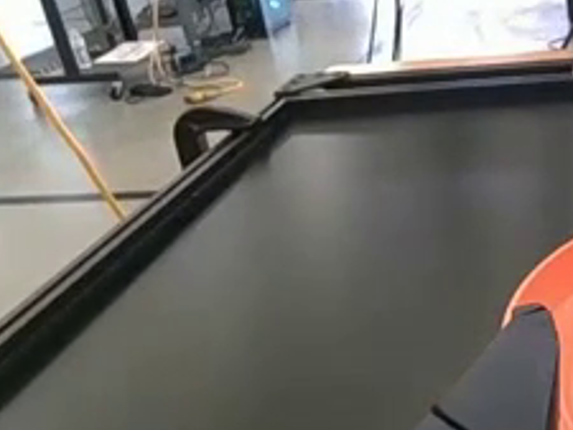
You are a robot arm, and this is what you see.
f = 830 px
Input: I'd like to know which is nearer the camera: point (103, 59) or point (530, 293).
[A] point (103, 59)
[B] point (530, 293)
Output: B
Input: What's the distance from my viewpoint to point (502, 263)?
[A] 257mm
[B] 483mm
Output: B
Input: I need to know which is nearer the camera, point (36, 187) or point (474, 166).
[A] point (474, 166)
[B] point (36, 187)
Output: A
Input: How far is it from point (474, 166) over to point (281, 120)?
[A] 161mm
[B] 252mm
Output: B
